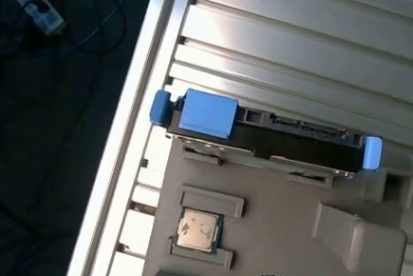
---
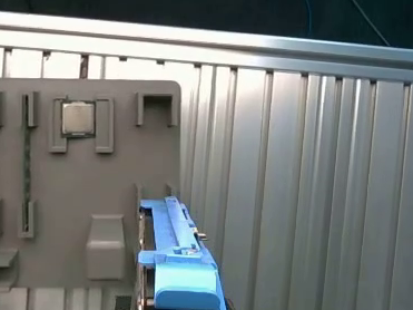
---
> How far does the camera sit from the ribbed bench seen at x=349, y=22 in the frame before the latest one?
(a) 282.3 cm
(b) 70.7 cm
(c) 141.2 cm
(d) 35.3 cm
d
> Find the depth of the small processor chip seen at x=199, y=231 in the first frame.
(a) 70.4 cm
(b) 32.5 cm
b
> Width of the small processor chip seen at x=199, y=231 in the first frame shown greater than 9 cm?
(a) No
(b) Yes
a
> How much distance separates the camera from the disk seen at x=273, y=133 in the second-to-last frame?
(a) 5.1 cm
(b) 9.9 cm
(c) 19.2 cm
c
